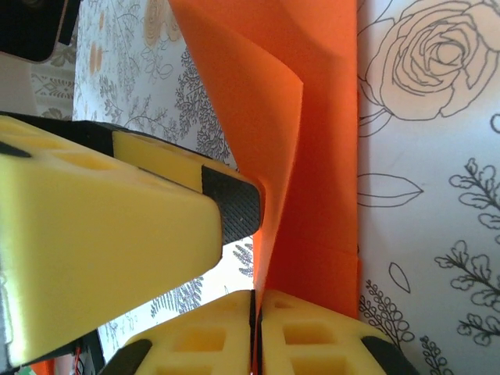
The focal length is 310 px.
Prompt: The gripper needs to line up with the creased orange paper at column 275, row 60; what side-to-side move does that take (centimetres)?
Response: right by 0.6

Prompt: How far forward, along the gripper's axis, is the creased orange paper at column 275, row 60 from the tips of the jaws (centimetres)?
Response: 3.2

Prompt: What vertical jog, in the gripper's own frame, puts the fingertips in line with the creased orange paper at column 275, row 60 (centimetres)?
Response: up by 6.7

